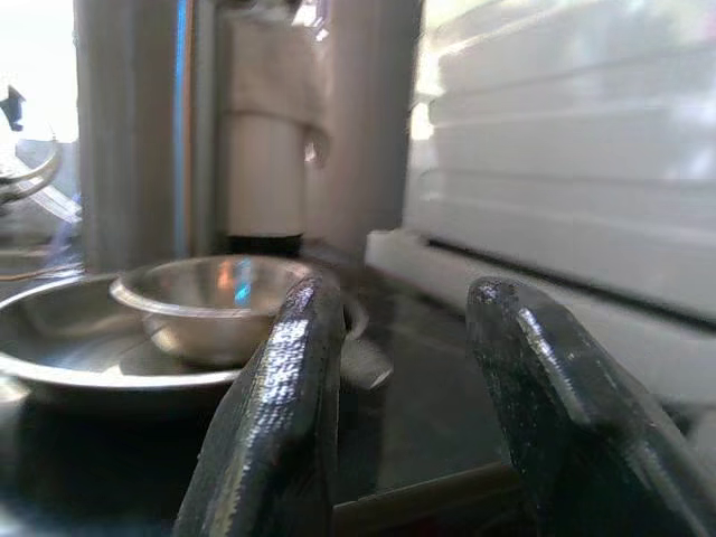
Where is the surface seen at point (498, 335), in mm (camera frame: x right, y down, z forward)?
(26, 14, 81)

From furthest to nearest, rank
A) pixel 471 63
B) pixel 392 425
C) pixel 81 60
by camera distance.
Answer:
pixel 471 63 > pixel 81 60 > pixel 392 425

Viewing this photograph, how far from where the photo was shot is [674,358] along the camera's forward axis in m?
0.296

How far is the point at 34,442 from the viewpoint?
177mm

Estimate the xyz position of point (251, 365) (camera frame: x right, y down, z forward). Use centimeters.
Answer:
(-1.7, 1.6, 6.8)

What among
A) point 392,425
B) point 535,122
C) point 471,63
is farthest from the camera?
point 471,63

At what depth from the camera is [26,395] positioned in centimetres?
20.8

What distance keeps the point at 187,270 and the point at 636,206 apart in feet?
1.068

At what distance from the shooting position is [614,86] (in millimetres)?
338

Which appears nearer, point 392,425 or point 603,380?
point 603,380

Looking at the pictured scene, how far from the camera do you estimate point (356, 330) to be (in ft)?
0.758

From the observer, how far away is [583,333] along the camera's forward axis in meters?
0.069

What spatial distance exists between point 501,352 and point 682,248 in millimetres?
292

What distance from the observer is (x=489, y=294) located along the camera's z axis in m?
0.087

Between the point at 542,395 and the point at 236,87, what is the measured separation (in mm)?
488

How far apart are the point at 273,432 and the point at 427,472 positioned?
15.3 centimetres

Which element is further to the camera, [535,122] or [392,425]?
[535,122]

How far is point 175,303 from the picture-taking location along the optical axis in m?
0.274

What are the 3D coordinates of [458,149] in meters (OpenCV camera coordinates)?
(0.114, -0.127, 0.500)

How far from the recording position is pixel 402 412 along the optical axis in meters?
0.230

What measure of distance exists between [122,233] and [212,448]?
1.133 ft

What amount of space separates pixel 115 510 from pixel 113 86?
30.6 cm

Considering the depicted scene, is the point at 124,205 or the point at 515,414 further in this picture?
the point at 124,205
